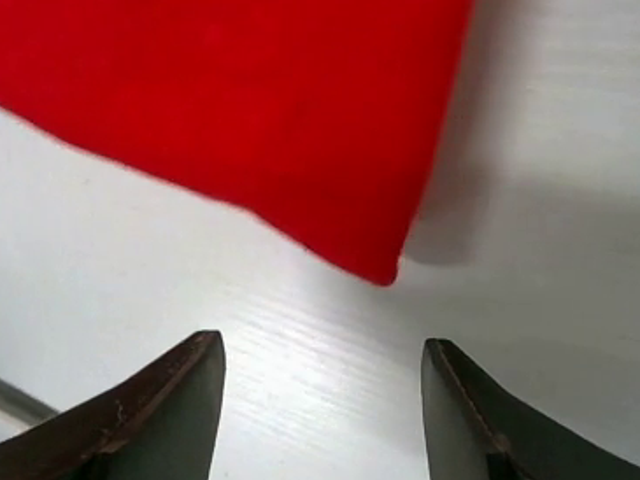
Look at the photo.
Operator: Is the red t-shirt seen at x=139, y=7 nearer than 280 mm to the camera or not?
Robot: yes
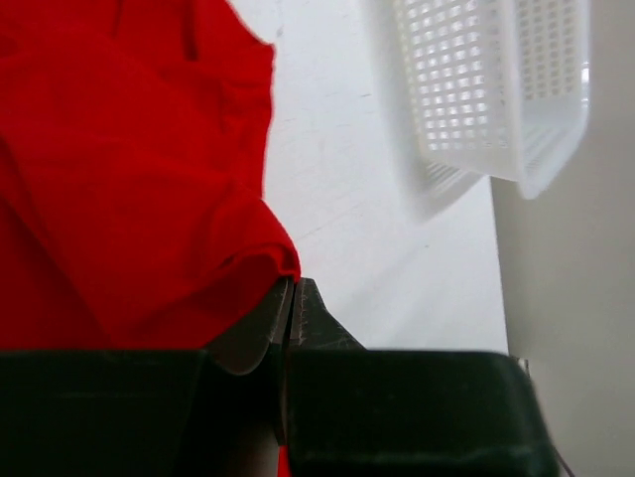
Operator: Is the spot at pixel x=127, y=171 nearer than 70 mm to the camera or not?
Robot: no
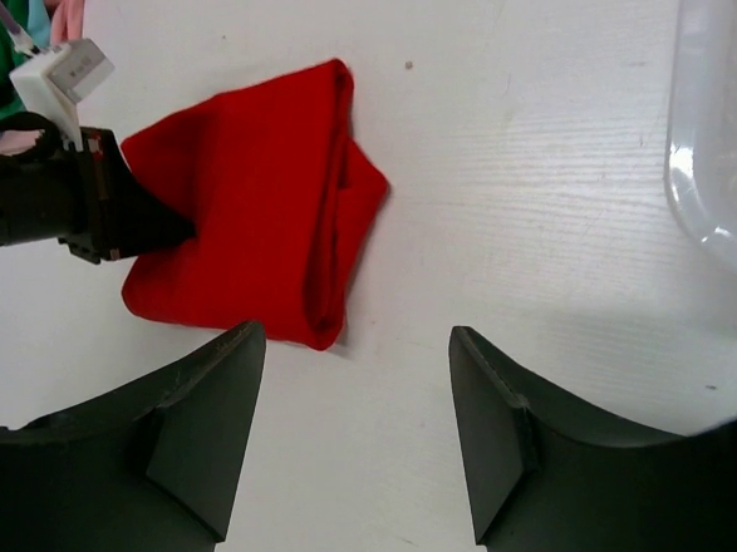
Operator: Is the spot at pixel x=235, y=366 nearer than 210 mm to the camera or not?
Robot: yes
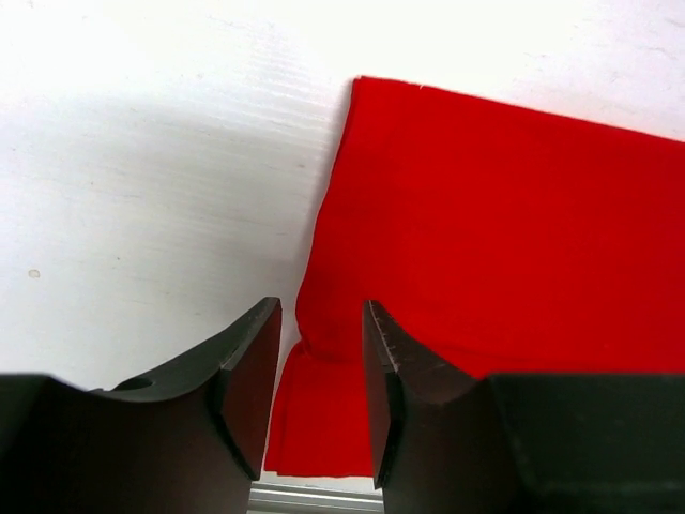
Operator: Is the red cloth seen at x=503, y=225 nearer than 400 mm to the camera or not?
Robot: yes
